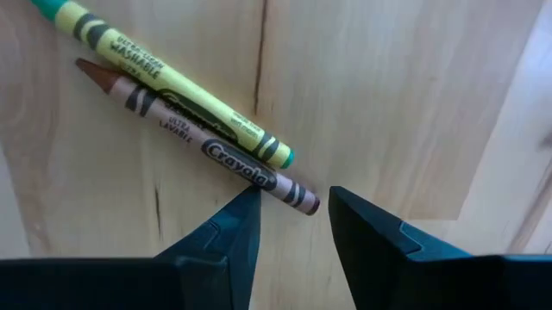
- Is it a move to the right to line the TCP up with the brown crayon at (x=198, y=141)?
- no
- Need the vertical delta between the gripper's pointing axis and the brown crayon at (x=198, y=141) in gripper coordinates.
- 1.1 inches up
